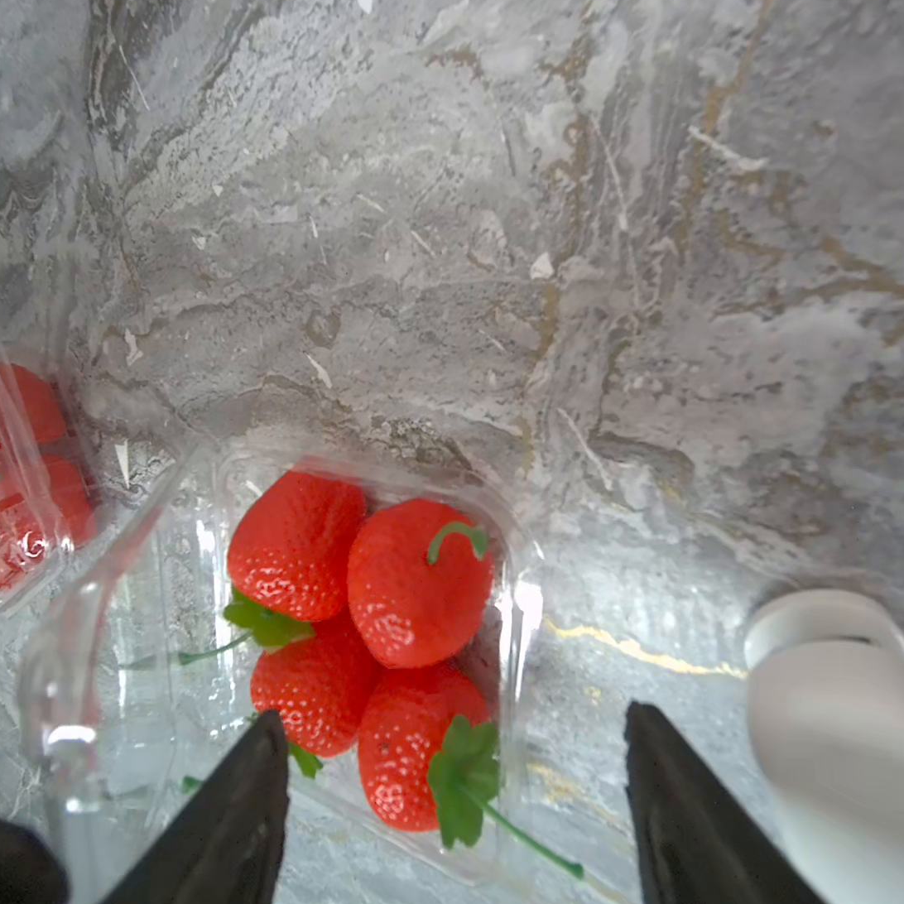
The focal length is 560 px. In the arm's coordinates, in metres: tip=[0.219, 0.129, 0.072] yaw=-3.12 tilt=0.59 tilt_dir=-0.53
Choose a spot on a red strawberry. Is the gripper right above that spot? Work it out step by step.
Red strawberry: at (293, 536)
Spot straight below the gripper: (586, 589)
Error right in the picture ≈ -0.075 m
Error up in the picture ≈ 0.010 m
Picture right, in the arm's axes = (cos(yaw), sin(yaw)) = (cos(-3.12), sin(-3.12)) = (-1.000, -0.022)
Picture up, in the arm's axes = (-sin(yaw), cos(yaw)) = (0.022, -1.000)
Move = error right × picture right + error up × picture up = -0.075 × (-1.000, -0.022) + 0.010 × (0.022, -1.000) = (0.075, -0.008) m
New position = tip + move = (0.219, 0.129) + (0.075, -0.008) = (0.294, 0.121) m
Length of the move = √(0.075² + (-0.008)²) = 0.075 m
Lined up (within 0.02 m)? 0.075 ≥ 0.02, so no
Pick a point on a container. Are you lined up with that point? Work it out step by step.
Container: at (133, 718)
Spot straight below the gripper: (586, 589)
Error right in the picture ≈ -0.227 m
Error up in the picture ≈ -0.117 m
Picture right, in the arm's axes = (cos(yaw), sin(yaw)) = (cos(-3.12), sin(-3.12)) = (-1.000, -0.022)
Picture up, in the arm's axes = (-sin(yaw), cos(yaw)) = (0.022, -1.000)
Move = error right × picture right + error up × picture up = -0.227 × (-1.000, -0.022) + (-0.117) × (0.022, -1.000) = (0.224, 0.122) m
New position = tip + move = (0.219, 0.129) + (0.224, 0.122) = (0.443, 0.251) m
Length of the move = √(0.224² + 0.122²) = 0.255 m
Lined up (within 0.02 m)? 0.255 ≥ 0.02, so no
